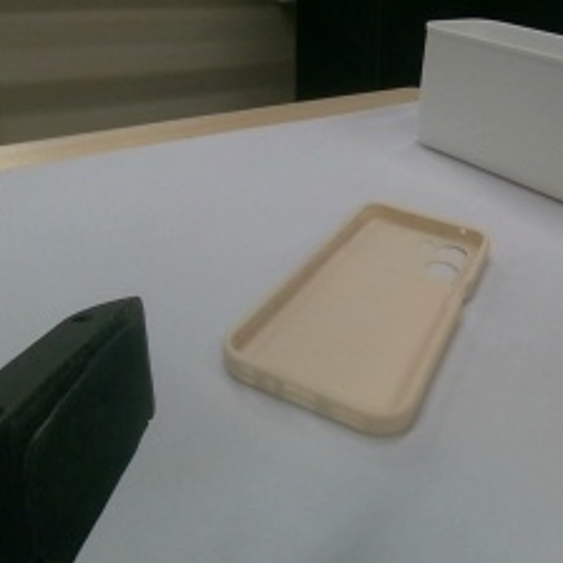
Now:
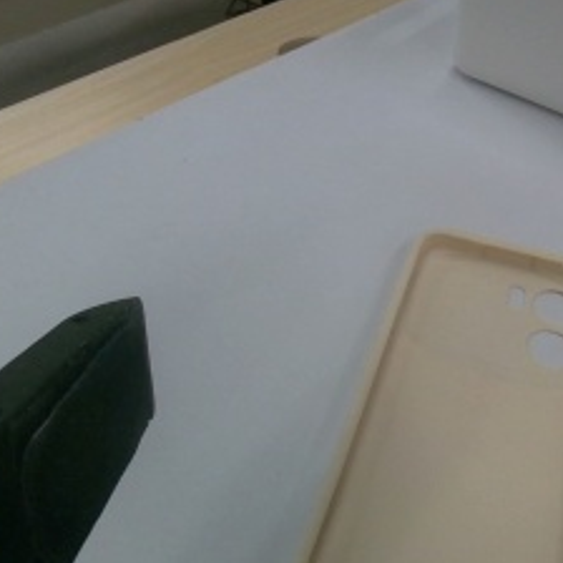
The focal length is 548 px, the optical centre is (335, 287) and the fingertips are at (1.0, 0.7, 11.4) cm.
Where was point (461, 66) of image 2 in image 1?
[421, 139]
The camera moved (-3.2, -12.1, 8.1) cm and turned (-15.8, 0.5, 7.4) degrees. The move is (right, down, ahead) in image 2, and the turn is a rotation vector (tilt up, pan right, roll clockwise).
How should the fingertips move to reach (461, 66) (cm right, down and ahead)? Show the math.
In image 1: (421, 139)
Lens distortion: small
With the camera's turn undone = (421, 139) rotated by (15.8, -0.5, -7.4) degrees = (394, -52)
Parallax in y = -52 - 66 = -118 px
Pixels from centre = -52 - 287 = -339 px
Depth = (focal length * move down - pixels from centre * move ahead) / parallax = (548 * (-12.1) - (-339) * 8.1) / (-118) = (-6630.8 - (-2745.9)) / (-118) = -3884.9 / (-118) = 32.9 cm
Right of the camera = (x - centre x) * depth / focal length = (461 - 335) * 32.9 / 548 = 7.6 cm
Down from the camera = (y - centre y) * depth / focal length = (66 - 287) * 32.9 / 548 = -13.3 cm
Offset = (right, down, depth) - fingertips = (7.6, -13.3, 32.9) - (1.0, 0.7, 11.4) = (6.6, -14.0, 21.5) cm
Is that point where the fingertips would close? no
